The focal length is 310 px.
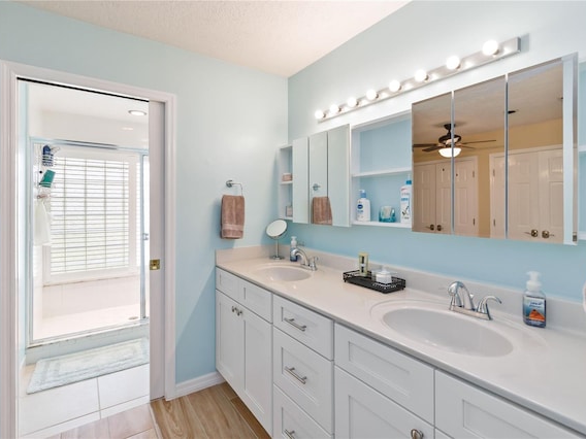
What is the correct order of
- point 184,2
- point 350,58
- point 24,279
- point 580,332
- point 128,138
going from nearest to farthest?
point 580,332
point 184,2
point 350,58
point 24,279
point 128,138

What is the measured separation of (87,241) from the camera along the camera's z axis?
328 cm

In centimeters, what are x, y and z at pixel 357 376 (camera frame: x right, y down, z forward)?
(23, 56, 111)

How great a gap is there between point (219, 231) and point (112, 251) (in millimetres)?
1849

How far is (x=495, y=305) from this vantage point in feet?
4.10

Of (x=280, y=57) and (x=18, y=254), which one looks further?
(x=280, y=57)

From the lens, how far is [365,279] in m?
1.61

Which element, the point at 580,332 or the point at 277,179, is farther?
the point at 277,179

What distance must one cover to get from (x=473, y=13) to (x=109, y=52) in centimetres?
196

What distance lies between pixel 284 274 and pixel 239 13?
63.4 inches

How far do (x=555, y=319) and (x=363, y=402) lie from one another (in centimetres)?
73

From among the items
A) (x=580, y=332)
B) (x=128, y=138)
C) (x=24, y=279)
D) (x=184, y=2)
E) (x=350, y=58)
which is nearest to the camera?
(x=580, y=332)

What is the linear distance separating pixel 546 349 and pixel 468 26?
132cm

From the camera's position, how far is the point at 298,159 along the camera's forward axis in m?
2.27

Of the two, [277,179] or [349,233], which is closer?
[349,233]

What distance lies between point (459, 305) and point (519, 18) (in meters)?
1.15

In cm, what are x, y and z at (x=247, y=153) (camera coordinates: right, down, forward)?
(-35, -51, 238)

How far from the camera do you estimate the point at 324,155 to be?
6.70 ft

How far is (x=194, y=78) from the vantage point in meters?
2.15

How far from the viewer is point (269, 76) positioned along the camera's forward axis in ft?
8.12

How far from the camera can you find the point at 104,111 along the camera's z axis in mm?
3046

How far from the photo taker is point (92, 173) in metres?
3.25

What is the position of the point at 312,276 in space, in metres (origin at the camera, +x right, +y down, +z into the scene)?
(0.12, 0.35, 1.89)
